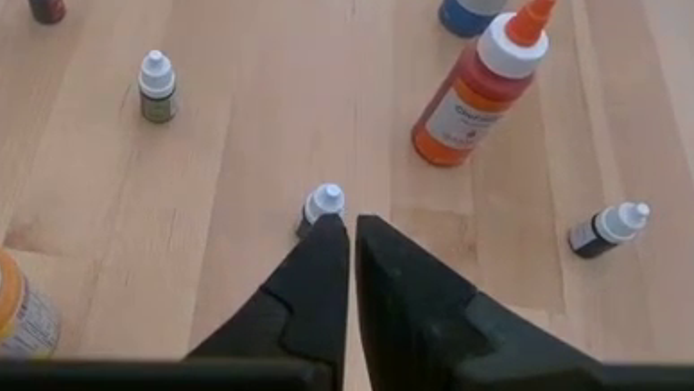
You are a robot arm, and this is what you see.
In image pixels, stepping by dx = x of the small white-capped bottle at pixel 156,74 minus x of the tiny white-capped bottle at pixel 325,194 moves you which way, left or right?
left
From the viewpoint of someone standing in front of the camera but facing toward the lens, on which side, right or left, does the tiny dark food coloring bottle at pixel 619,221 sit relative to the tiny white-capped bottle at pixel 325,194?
left
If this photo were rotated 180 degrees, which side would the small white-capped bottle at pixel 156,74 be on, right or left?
right
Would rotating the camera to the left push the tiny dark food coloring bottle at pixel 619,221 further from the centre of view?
yes
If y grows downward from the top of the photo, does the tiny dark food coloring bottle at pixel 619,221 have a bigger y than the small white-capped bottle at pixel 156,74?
yes
